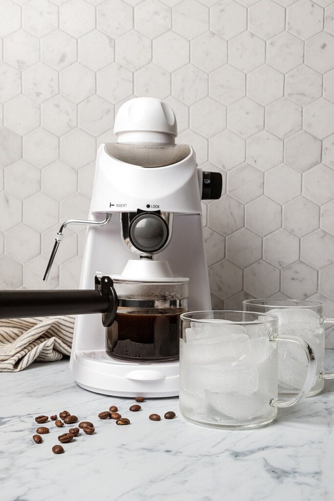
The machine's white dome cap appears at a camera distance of 82.6 cm.
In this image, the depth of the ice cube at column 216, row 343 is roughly 67.6 cm.
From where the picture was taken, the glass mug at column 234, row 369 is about 66.8 cm away.
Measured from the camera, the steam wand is 83.8 cm away.
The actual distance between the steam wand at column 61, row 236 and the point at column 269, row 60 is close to 41.8 cm.
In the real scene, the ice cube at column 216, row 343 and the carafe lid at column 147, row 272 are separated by 13.9 cm, point to point.
